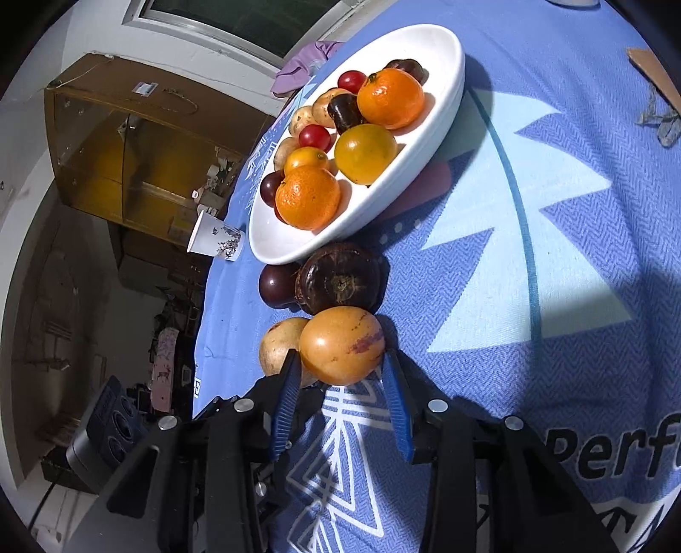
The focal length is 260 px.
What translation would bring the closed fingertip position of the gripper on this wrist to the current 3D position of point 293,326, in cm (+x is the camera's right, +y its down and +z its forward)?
(-2.8, -1.6, 1.3)

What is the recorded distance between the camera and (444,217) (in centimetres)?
12.3

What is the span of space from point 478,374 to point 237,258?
391mm

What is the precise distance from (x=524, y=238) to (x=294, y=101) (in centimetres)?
55.3

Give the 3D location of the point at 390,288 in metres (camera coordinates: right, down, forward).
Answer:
(0.026, -0.001, 0.140)

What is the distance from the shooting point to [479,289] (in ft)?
0.326

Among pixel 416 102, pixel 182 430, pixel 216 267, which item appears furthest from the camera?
pixel 216 267

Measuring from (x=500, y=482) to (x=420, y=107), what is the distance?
0.190 m

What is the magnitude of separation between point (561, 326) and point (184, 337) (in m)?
3.590

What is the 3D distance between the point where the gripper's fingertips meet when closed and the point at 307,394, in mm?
41

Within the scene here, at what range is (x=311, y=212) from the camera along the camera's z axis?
0.546ft

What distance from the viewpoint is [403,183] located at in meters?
0.119

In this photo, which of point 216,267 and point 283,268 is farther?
point 216,267

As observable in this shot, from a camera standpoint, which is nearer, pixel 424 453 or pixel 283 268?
pixel 424 453

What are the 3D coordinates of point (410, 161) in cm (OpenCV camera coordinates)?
(3.0, -5.7, 10.4)

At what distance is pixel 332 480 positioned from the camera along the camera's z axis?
0.126 m

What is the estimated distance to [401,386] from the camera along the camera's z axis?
0.092 metres

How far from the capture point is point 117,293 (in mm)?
3397

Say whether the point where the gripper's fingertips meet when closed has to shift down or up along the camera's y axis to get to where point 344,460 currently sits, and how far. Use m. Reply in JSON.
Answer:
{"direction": "down", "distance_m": 0.060}

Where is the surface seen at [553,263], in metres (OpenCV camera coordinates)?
(0.080, -0.010, 0.075)

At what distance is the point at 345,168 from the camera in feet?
0.462

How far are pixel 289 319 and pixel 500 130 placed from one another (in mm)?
160

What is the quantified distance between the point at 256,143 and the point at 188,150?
24.03 inches

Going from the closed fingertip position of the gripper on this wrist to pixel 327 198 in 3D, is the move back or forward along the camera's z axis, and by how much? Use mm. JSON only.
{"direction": "forward", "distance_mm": 35}

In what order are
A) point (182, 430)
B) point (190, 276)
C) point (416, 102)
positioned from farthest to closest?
point (190, 276) > point (416, 102) > point (182, 430)

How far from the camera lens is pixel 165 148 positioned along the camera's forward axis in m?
1.224

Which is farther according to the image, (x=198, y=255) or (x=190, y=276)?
(x=190, y=276)
